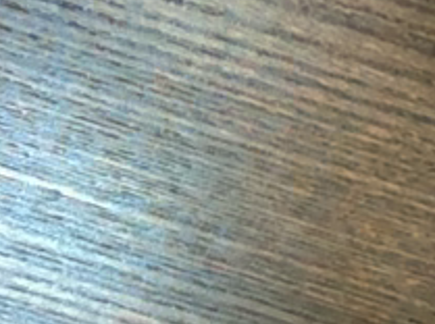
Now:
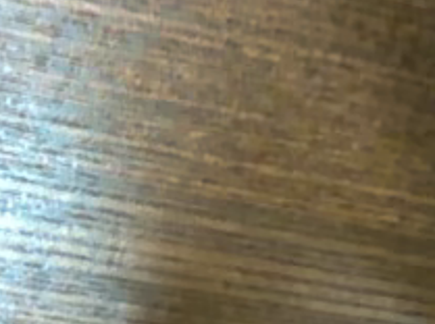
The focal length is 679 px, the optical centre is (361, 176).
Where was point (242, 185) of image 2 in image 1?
out of view
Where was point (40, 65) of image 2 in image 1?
[297, 213]
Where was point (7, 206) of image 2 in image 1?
[241, 321]
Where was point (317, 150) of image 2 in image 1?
out of view
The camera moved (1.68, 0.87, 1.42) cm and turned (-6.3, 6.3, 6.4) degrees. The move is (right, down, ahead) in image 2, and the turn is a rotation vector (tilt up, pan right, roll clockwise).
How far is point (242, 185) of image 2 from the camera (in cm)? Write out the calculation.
In image 1: out of view, so can't triangulate
Estimated depth ≈ 8.2 cm
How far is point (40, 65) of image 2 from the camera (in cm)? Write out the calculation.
In image 1: (297, 213)
Lens distortion: small
Corrected for the turn = (297, 213) rotated by (6.3, -6.3, -6.4) degrees = (221, 150)
Shift in x = 221 − 40 = 181 px
Pixels from centre = 221 − 361 = -140 px
Depth = (focal length × move right − pixels from centre × move ahead) ÷ shift = (679 × 1.68 − (-140) × 1.42) ÷ 181 = (1140.72 − (-198.8)) ÷ 181 = 1339.52 ÷ 181 = 7.4 cm
